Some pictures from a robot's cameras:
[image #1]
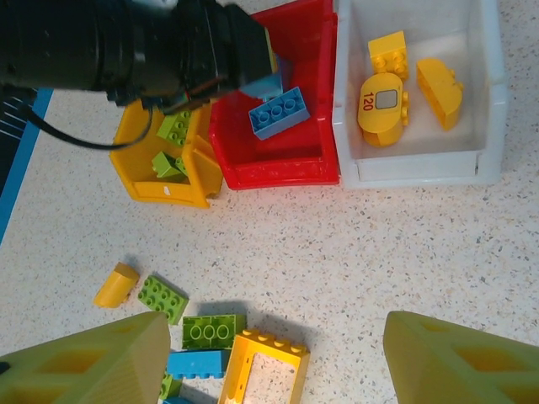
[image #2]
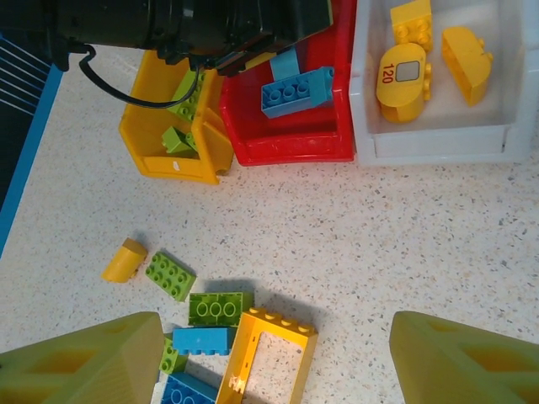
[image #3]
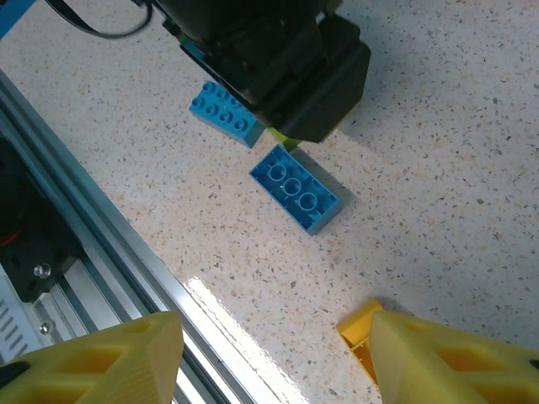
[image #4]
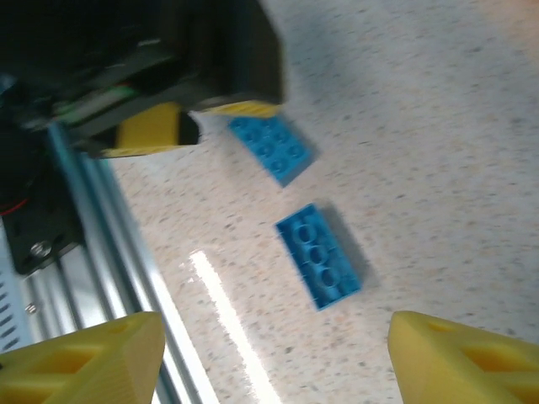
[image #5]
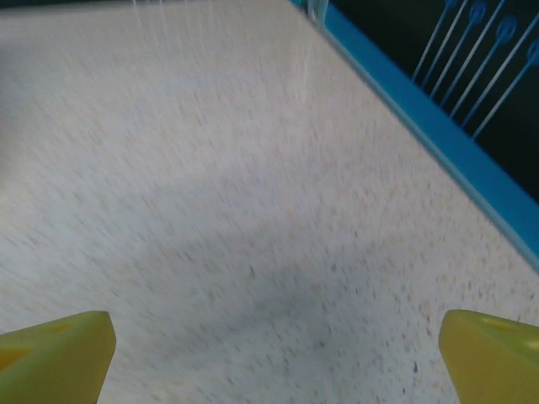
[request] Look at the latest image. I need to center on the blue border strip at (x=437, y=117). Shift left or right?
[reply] right
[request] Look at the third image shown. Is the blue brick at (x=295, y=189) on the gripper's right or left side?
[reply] right
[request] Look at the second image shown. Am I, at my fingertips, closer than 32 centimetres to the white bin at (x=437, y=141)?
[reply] yes
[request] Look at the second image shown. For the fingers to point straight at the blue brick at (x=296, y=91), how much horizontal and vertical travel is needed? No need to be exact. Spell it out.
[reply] right two centimetres, up three centimetres
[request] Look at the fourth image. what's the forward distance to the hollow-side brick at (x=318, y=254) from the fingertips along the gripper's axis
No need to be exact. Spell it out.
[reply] eleven centimetres
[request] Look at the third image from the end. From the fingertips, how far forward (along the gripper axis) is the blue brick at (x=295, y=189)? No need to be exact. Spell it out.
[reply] fifteen centimetres
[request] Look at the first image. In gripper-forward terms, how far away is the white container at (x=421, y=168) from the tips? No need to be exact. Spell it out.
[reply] nineteen centimetres
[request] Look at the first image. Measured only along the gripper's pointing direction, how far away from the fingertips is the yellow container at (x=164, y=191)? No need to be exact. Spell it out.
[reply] twenty-eight centimetres
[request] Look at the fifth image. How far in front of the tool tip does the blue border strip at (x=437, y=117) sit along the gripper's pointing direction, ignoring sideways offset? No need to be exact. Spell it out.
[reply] thirty centimetres
